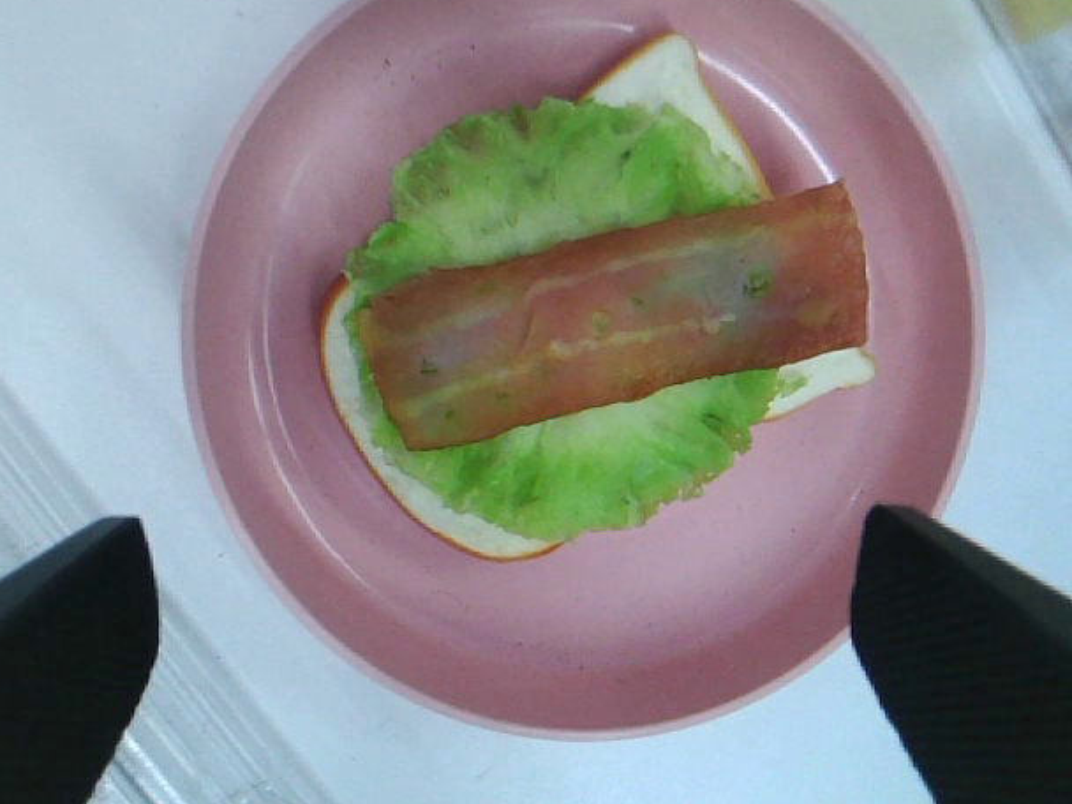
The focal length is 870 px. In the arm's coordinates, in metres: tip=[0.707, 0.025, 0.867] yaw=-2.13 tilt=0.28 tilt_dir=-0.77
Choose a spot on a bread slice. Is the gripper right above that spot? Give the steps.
Bread slice: pixel (658, 74)
Spot straight below the gripper: (471, 432)
Offset right in the image ≈ 0.047 m
Offset up in the image ≈ 0.093 m
Image right, in the arm's axes = (cos(yaw), sin(yaw)) = (cos(-2.13), sin(-2.13)) = (-0.531, -0.848)
Image up, in the arm's axes = (-sin(yaw), cos(yaw)) = (0.848, -0.531)
Move = offset right × image right + offset up × image up = 0.047 × (-0.531, -0.848) + 0.093 × (0.848, -0.531) = (0.054, -0.089) m
Target = tip + move = (0.707, 0.025) + (0.054, -0.089) = (0.761, -0.064) m
Distance to move = √(0.054² + (-0.089)²) = 0.104 m
Lined up (within 0.02 m)? 0.104 ≥ 0.02, so no
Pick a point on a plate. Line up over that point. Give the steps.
Plate: pixel (662, 625)
Spot straight below the gripper: (471, 432)
Offset right in the image ≈ 0.058 m
Offset up in the image ≈ -0.062 m
Image right, in the arm's axes = (cos(yaw), sin(yaw)) = (cos(-2.13), sin(-2.13)) = (-0.531, -0.848)
Image up, in the arm's axes = (-sin(yaw), cos(yaw)) = (0.848, -0.531)
Move = offset right × image right + offset up × image up = 0.058 × (-0.531, -0.848) + (-0.062) × (0.848, -0.531) = (-0.083, -0.016) m
Target = tip + move = (0.707, 0.025) + (-0.083, -0.016) = (0.624, 0.009) m
Distance to move = √((-0.083)² + (-0.016)²) = 0.085 m
Lined up before moving (within 0.02 m)? 0.085 ≥ 0.02, so no
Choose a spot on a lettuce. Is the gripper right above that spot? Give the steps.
Lettuce: pixel (517, 180)
Spot straight below the gripper: (471, 432)
Offset right in the image ≈ 0.010 m
Offset up in the image ≈ 0.064 m
Image right, in the arm's axes = (cos(yaw), sin(yaw)) = (cos(-2.13), sin(-2.13)) = (-0.531, -0.848)
Image up, in the arm's axes = (-sin(yaw), cos(yaw)) = (0.848, -0.531)
Move = offset right × image right + offset up × image up = 0.010 × (-0.531, -0.848) + 0.064 × (0.848, -0.531) = (0.049, -0.042) m
Target = tip + move = (0.707, 0.025) + (0.049, -0.042) = (0.756, -0.017) m
Distance to move = √(0.049² + (-0.042)²) = 0.065 m
Lined up (within 0.02 m)? 0.065 ≥ 0.02, so no
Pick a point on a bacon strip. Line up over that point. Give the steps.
Bacon strip: pixel (603, 320)
Spot straight below the gripper: (471, 432)
Offset right in the image ≈ 0.032 m
Offset up in the image ≈ 0.030 m
Image right, in the arm's axes = (cos(yaw), sin(yaw)) = (cos(-2.13), sin(-2.13)) = (-0.531, -0.848)
Image up, in the arm's axes = (-sin(yaw), cos(yaw)) = (0.848, -0.531)
Move = offset right × image right + offset up × image up = 0.032 × (-0.531, -0.848) + 0.030 × (0.848, -0.531) = (0.008, -0.043) m
Target = tip + move = (0.707, 0.025) + (0.008, -0.043) = (0.715, -0.018) m
Distance to move = √(0.008² + (-0.043)²) = 0.044 m
Lined up before moving (within 0.02 m)? 0.044 ≥ 0.02, so no
